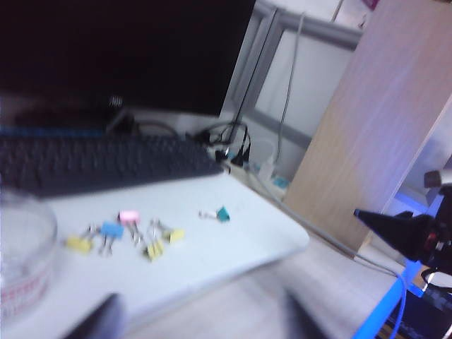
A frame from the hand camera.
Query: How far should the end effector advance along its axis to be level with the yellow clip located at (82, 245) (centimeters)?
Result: ~20.6 centimeters
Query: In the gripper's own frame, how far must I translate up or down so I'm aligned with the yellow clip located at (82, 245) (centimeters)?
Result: Down by 16.6 centimeters
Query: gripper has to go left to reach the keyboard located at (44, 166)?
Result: Yep
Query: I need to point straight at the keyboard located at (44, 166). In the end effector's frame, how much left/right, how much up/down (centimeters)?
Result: Left by 24.4 centimeters and down by 12.5 centimeters
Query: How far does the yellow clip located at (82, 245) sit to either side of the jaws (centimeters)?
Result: Left by 15.9 centimeters
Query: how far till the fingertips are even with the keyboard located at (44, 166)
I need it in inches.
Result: ~12.3 inches
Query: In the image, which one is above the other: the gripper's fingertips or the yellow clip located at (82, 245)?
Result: The yellow clip located at (82, 245)
